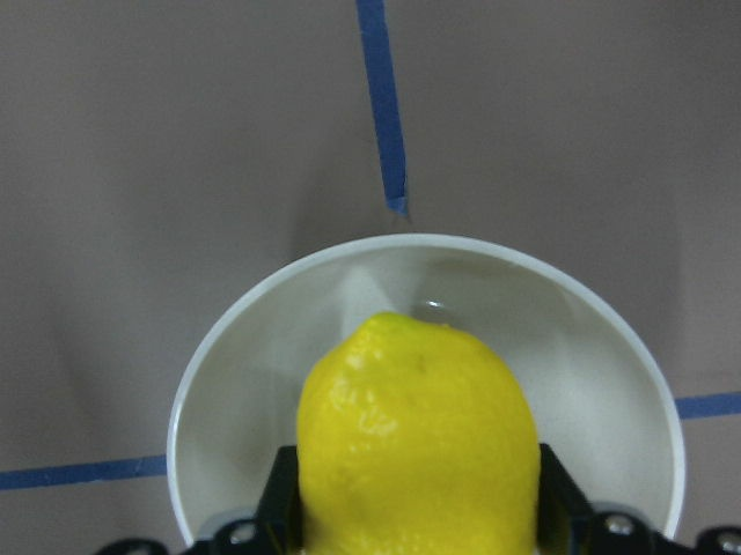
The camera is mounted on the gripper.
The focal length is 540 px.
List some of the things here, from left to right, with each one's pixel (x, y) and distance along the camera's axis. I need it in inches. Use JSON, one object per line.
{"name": "blue tape", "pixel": [153, 465], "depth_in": 9.7}
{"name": "blue tape", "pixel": [373, 27], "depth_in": 7.7}
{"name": "blue tape", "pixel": [726, 404], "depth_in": 8.5}

